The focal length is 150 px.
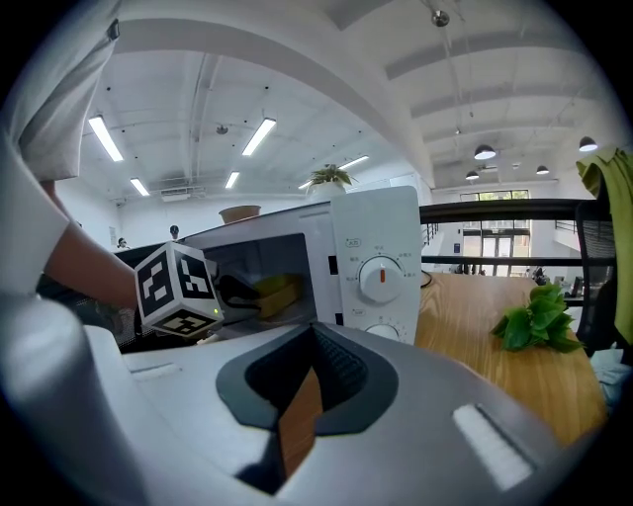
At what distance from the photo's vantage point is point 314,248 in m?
0.18

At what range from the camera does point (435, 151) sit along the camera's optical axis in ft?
11.85

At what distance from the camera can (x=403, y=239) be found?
0.400ft

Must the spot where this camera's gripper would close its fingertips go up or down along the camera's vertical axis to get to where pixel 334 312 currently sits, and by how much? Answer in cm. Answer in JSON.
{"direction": "down", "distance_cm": 3.2}

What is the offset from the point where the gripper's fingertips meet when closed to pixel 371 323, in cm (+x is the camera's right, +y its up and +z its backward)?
(6.7, -2.7, -3.9)

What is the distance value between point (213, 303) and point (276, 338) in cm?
11.3

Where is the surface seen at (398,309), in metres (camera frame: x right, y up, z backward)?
(0.083, -0.061, -0.134)

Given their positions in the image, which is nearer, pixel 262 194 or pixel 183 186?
pixel 183 186

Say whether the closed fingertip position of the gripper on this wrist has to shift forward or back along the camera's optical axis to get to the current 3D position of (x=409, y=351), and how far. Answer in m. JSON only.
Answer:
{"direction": "back", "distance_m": 0.046}

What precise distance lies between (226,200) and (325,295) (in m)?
5.95

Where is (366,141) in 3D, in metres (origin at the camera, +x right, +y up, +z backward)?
(1.520, 3.229, -3.799)

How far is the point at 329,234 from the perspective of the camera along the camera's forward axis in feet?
0.57

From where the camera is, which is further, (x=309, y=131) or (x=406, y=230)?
(x=309, y=131)

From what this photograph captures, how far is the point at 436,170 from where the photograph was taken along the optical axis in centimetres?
429.3

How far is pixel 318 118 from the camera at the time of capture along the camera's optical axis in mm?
2813

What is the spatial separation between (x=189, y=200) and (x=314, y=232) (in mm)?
6040

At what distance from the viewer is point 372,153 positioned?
4253 millimetres

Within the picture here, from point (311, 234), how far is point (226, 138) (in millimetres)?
4246

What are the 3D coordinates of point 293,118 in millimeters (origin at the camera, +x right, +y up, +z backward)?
(-501, 2935, -2691)

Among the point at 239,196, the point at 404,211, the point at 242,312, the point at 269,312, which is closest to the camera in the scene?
the point at 404,211

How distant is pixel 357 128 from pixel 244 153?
293.8 centimetres

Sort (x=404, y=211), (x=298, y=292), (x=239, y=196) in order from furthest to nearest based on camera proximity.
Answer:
1. (x=239, y=196)
2. (x=298, y=292)
3. (x=404, y=211)

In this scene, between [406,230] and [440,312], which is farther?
[440,312]

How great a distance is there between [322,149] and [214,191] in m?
4.00

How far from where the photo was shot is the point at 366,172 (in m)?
4.79

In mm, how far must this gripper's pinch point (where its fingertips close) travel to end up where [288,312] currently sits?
241

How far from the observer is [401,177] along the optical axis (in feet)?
13.94
